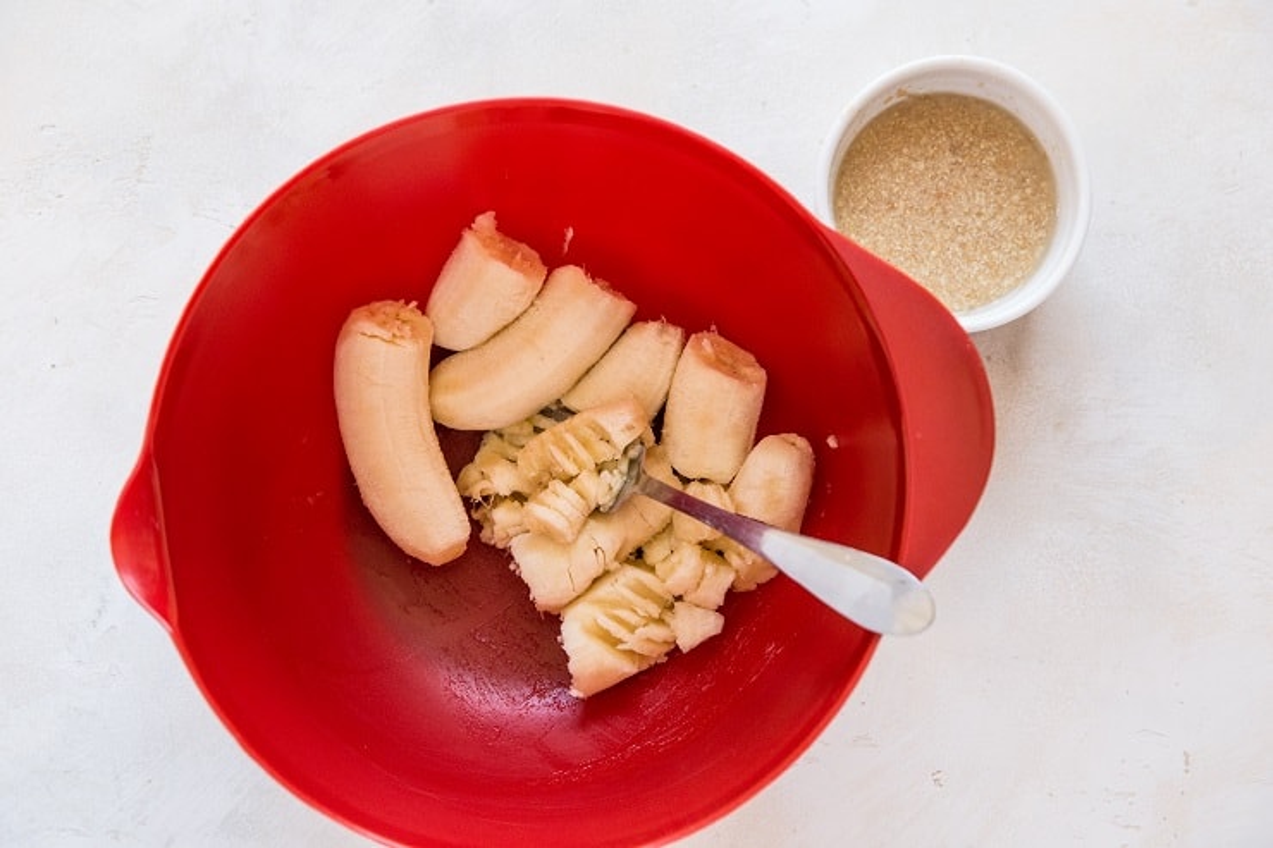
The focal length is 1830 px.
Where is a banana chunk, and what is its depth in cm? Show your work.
Pixel: (396, 429)
Endpoints: (368, 305), (430, 563)
Apparent span = √((430 - 368)² + (563 - 305)²) = 265 px
Actual span ≈ 9.5 cm
Distance from the camera = focal length × actual span / apparent span = 1830 × 9.5 / 265 = 65.6 cm
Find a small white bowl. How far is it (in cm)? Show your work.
Pixel: (1017, 105)
Endpoints: (893, 71), (1076, 257)
Apparent span = √((1076 - 893)² + (257 - 71)²) = 261 px
Actual span ≈ 9.5 cm
Distance from the camera = focal length × actual span / apparent span = 1830 × 9.5 / 261 = 66.6 cm
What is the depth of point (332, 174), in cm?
62.2
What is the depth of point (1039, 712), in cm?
69.8
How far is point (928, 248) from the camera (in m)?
0.683
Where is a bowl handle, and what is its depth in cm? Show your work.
Pixel: (931, 405)
Endpoints: (883, 260), (955, 535)
Apparent span = √((955 - 883)² + (535 - 260)²) = 284 px
Actual span ≈ 9.4 cm
Distance from the camera = focal length × actual span / apparent span = 1830 × 9.4 / 284 = 60.6 cm
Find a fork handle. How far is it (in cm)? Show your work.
Pixel: (817, 566)
Endpoints: (639, 480), (931, 621)
Apparent span = √((931 - 639)² + (621 - 480)²) = 324 px
Actual span ≈ 10.3 cm
Distance from the camera = focal length × actual span / apparent span = 1830 × 10.3 / 324 = 58.2 cm
